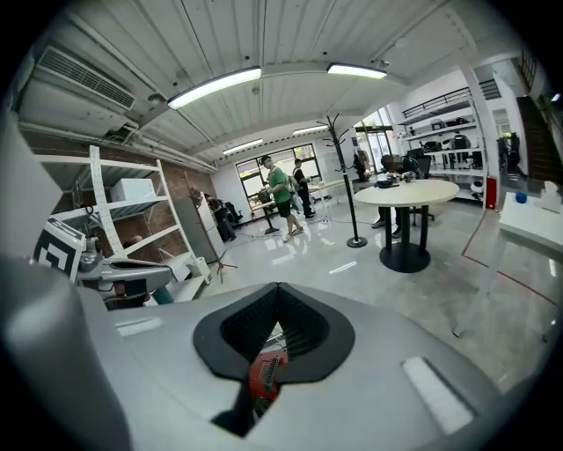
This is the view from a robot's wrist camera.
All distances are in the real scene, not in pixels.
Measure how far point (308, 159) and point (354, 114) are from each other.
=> 2.25m
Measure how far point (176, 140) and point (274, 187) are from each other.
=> 2.53m
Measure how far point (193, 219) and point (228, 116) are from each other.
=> 2.23m
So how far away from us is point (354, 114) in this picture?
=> Somewhere near 3.00m.
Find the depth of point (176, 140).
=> Approximately 2.18m.
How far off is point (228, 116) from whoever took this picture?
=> Point (228, 116) sits about 2.21m away.
